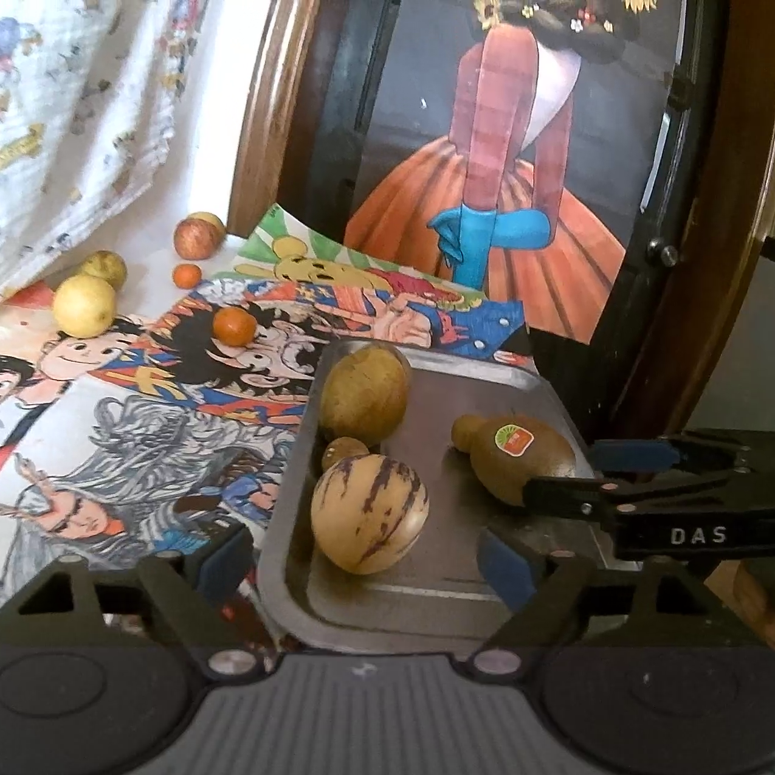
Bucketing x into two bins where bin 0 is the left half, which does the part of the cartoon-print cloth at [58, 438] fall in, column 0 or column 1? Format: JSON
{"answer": "column 0"}

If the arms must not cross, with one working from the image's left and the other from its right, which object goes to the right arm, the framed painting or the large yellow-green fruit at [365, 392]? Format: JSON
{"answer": "the framed painting"}

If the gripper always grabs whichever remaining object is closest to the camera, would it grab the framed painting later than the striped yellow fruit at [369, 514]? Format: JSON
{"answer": "yes"}

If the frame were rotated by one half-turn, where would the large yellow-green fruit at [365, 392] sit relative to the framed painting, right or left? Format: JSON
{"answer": "right"}

